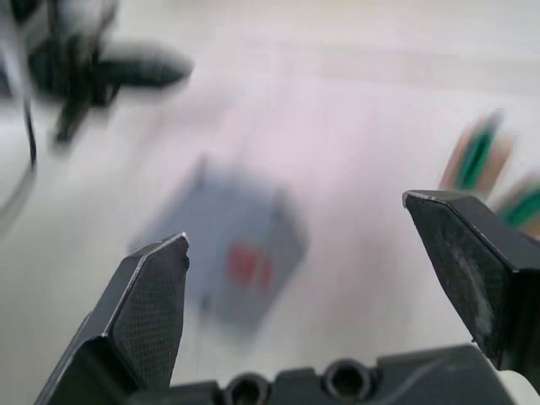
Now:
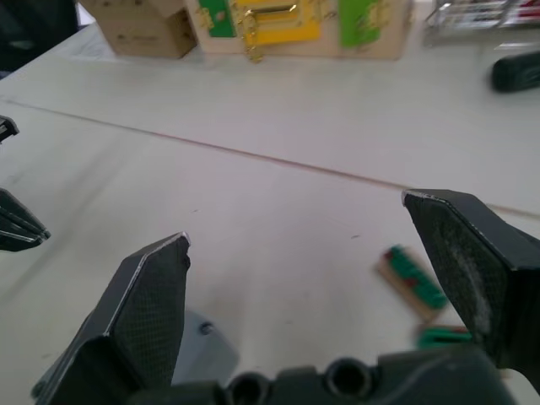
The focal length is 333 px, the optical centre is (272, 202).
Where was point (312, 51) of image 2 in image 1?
out of view
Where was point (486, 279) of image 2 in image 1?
on the gripper
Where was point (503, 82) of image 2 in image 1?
out of view
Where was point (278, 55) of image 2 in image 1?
out of view
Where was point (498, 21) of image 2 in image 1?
out of view
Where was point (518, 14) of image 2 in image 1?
out of view
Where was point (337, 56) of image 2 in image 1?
out of view
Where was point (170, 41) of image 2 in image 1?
out of view
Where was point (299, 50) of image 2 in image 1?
out of view
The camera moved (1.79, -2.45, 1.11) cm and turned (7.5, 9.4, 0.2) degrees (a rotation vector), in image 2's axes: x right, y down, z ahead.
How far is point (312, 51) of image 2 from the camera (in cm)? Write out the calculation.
Match in image 1: out of view, so can't triangulate
Estimated depth ≈ 40.2 cm
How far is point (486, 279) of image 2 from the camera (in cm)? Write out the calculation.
Match in image 1: it moves with the camera, so can't triangulate
Estimated depth ≈ 6.4 cm
